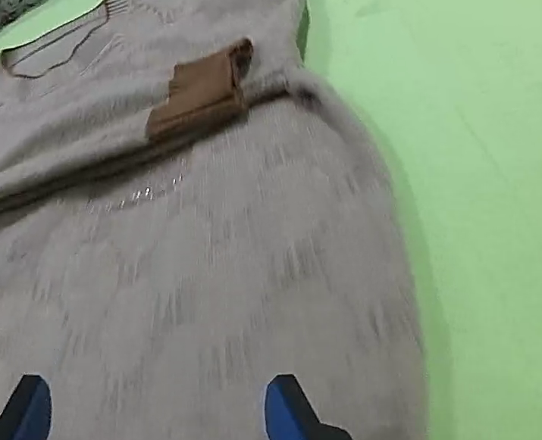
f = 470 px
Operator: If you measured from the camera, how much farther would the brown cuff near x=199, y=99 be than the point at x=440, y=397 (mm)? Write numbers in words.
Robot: One hundred thirty-eight millimetres
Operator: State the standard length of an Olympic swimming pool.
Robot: 50 metres
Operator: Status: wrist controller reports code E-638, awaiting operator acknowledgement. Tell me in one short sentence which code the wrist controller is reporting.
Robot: The wrist controller is reporting code E-638.
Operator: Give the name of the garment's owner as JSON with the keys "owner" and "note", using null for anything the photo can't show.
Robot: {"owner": null, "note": "The photo can't show who owns the garment."}
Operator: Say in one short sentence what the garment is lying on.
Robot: The garment is lying on a light green surface.
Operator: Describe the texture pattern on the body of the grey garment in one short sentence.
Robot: It has a knitted pattern of smooth patches broken up by short vertical ribbed marks.
